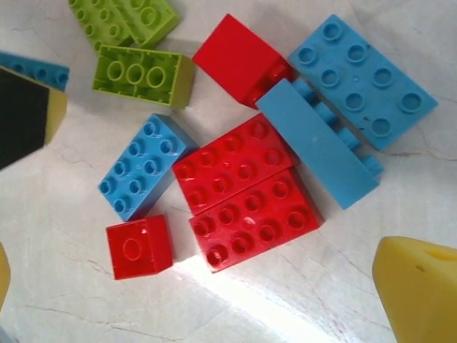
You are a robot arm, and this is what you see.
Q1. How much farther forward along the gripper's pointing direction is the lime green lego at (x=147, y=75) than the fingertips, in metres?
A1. roughly 0.148 metres

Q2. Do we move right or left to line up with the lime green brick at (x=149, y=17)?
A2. left

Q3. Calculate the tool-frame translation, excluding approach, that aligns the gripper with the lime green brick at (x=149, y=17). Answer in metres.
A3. 0.026 metres to the left and 0.024 metres up

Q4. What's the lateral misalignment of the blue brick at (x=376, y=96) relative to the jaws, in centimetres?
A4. 8.7 centimetres to the right

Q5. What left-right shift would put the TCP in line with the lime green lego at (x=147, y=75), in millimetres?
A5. 25 millimetres to the left

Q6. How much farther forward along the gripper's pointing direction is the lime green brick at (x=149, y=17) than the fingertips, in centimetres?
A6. roughly 18.6 centimetres

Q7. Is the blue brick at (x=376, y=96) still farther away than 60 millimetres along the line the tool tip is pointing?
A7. yes

